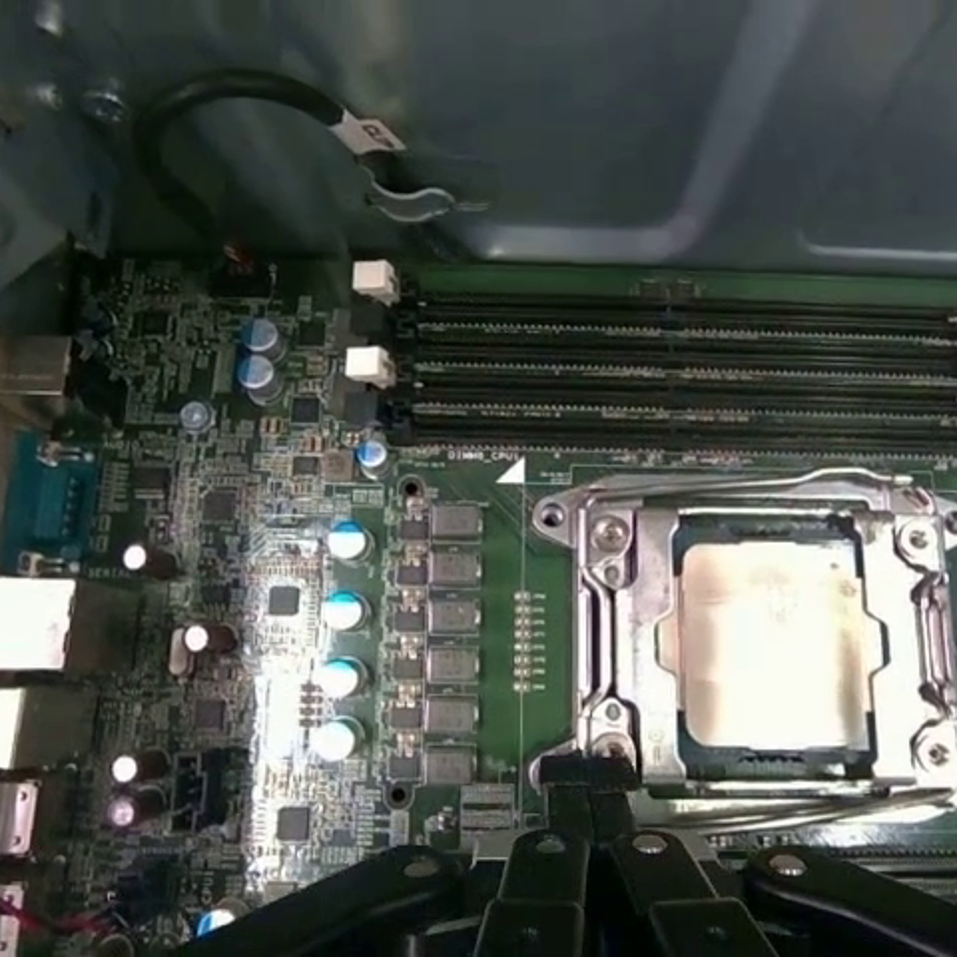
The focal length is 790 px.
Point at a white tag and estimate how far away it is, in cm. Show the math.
Pixel: (363, 130)
Edges: (341, 117), (386, 153)
Span in the image = sqrt((386 - 341)^2 + (153 - 117)^2) = 58 px
True span: about 1.1 cm
Distance = focal length * true span / span in the image = 790 * 1.1 / 58 = 15.0 cm
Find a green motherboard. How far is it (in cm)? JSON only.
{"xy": [284, 601], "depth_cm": 17.5}
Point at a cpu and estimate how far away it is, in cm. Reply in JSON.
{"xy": [774, 635], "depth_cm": 17.0}
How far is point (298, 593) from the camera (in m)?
0.176
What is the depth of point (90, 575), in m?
0.175
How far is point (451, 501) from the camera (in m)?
0.182
